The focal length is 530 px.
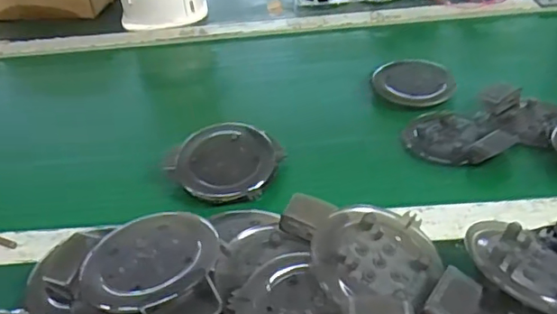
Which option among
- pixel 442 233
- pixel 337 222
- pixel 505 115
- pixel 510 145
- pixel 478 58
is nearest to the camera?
pixel 337 222

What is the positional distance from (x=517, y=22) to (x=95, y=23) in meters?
0.685

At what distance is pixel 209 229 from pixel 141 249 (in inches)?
1.82

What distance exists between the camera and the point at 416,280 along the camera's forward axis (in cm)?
34.0

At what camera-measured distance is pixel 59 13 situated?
91.1 cm

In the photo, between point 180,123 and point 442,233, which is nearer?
point 442,233

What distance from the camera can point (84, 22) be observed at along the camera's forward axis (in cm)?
90.6

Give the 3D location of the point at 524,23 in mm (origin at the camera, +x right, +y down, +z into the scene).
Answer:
(377, -204, 815)

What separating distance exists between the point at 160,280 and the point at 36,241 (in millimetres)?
174

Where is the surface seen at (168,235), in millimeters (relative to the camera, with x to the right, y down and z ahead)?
(-76, 53, 364)

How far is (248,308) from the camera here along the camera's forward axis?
12.26 inches

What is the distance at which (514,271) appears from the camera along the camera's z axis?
0.336 m

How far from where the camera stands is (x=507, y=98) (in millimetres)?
551

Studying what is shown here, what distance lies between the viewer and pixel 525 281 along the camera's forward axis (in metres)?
0.328

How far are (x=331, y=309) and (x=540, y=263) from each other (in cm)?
14.3

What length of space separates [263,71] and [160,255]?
0.585 meters

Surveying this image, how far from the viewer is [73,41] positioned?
31.29 inches

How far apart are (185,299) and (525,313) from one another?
205mm

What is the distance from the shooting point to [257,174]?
480 mm

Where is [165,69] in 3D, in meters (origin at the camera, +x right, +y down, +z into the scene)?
(-0.192, -0.148, 0.901)

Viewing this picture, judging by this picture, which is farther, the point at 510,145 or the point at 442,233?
the point at 510,145

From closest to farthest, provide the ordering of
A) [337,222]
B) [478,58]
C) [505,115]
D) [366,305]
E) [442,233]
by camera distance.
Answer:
[366,305] → [337,222] → [442,233] → [505,115] → [478,58]

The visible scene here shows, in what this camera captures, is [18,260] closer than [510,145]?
Yes
